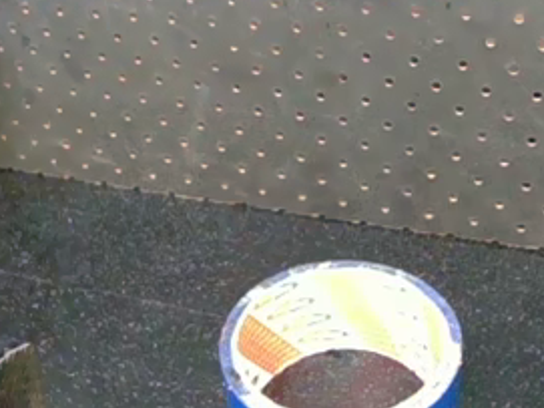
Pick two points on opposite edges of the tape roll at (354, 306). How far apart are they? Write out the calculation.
Real size ≈ 8.3 cm
Opposite edges: (225, 382), (458, 382)
Size in pixels = 458 - 225 = 233 px
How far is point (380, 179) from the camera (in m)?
0.39
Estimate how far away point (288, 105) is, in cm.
38.6
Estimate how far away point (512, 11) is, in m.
0.33
